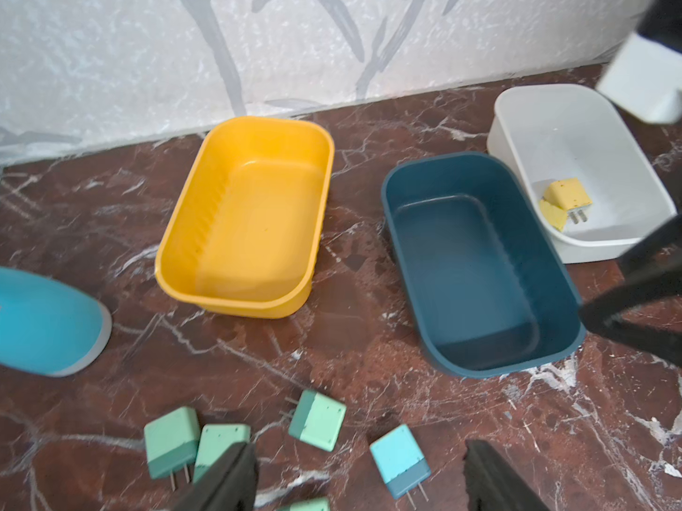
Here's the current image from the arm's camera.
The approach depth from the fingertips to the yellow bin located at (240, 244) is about 0.31m.
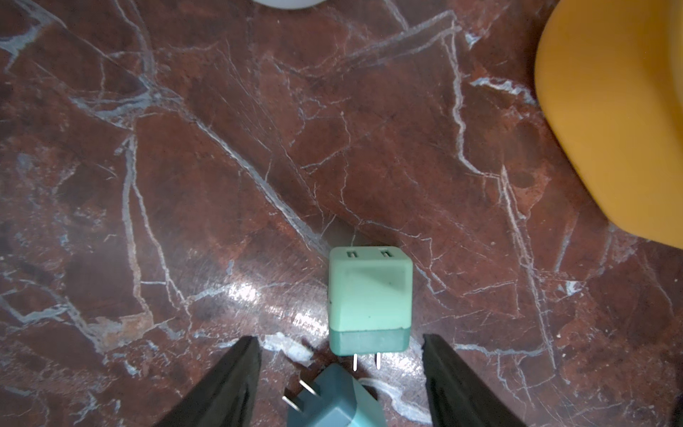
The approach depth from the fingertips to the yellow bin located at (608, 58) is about 0.04m.
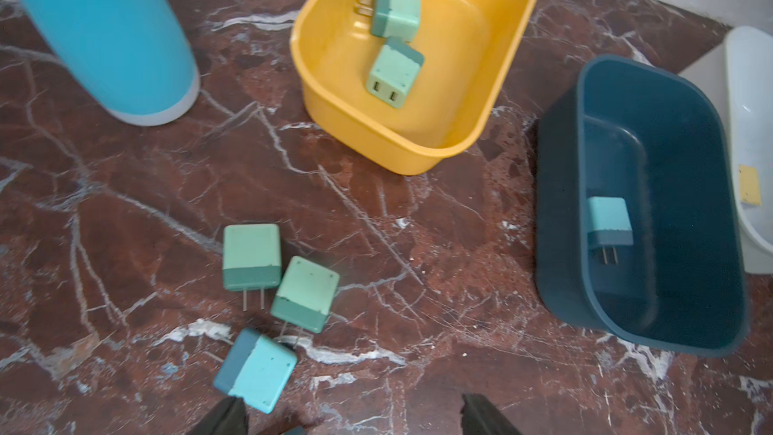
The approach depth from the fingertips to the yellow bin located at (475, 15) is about 0.34m.
